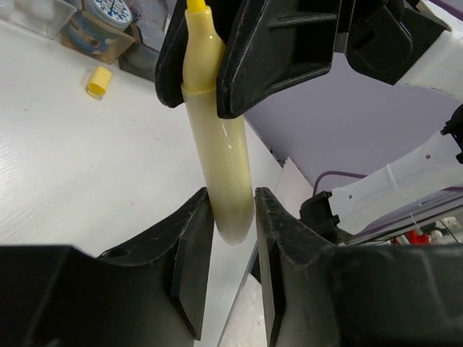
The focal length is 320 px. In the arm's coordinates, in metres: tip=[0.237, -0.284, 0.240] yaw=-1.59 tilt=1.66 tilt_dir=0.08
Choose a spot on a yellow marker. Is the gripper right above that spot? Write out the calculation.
Yellow marker: pixel (220, 138)
Spot straight below the gripper: (33, 317)
Error right in the picture ~ -0.037 m (measured in the arm's xy plane; from this camera angle, the point appears right of the landing spot)
Error up in the picture ~ -0.018 m (measured in the arm's xy plane; from this camera angle, the point appears above the landing spot)
Picture right, in the arm's axes = (cos(yaw), sin(yaw)) = (cos(-1.59), sin(-1.59)) = (-0.019, -1.000)
Picture up, in the arm's axes = (-sin(yaw), cos(yaw)) = (1.000, -0.019)
Move = error right * picture right + error up * picture up = -0.037 * (-0.019, -1.000) + (-0.018) * (1.000, -0.019) = (-0.017, 0.037) m
Target = tip + move = (0.237, -0.284) + (-0.017, 0.037) = (0.220, -0.247) m
Length of the move = sqrt((-0.017)**2 + 0.037**2) = 0.041 m
Lined up (within 0.02 m)? 0.041 >= 0.02, so no
